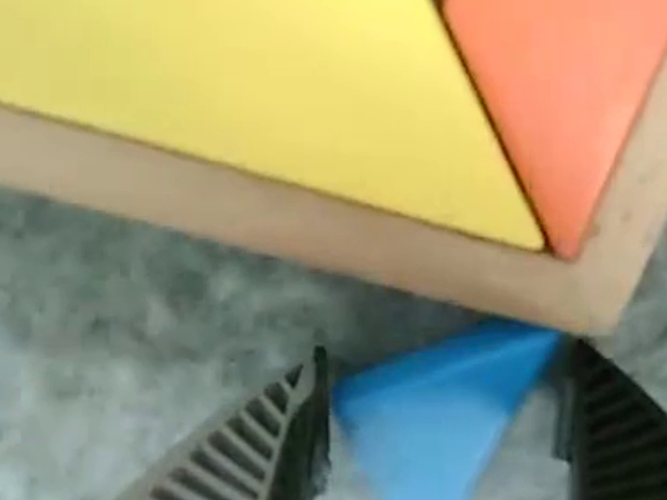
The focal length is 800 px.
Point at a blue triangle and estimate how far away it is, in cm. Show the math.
Pixel: (426, 453)
Opposite edges: (353, 374), (491, 456)
Apparent size = sqrt((491 - 353)^2 + (456 - 374)^2) = 161 px
Physical size ≈ 2.3 cm
Distance = focal length * physical size / apparent size = 800 * 2.3 / 161 = 11.4 cm
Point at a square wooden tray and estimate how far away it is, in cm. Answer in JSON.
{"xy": [207, 195], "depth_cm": 9.4}
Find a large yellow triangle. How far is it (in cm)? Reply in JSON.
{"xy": [172, 9], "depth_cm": 8.5}
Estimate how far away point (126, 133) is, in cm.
9.0
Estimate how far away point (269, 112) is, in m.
0.091
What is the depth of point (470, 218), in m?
0.098
